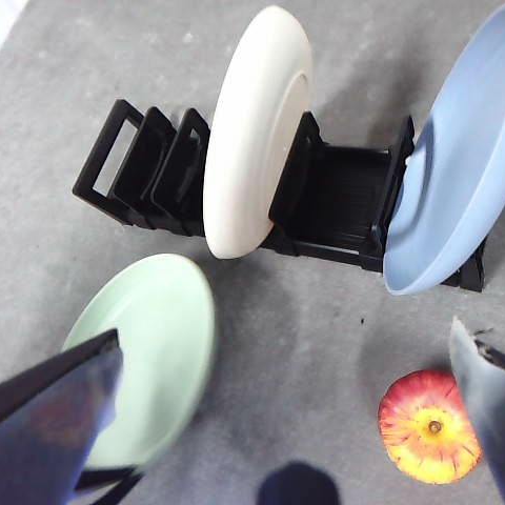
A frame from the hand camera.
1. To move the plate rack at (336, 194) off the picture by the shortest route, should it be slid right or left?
right
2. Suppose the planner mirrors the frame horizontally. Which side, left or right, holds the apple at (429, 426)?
left
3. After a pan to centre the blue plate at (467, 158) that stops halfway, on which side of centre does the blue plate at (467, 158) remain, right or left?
right
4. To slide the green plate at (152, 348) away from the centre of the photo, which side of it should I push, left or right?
right
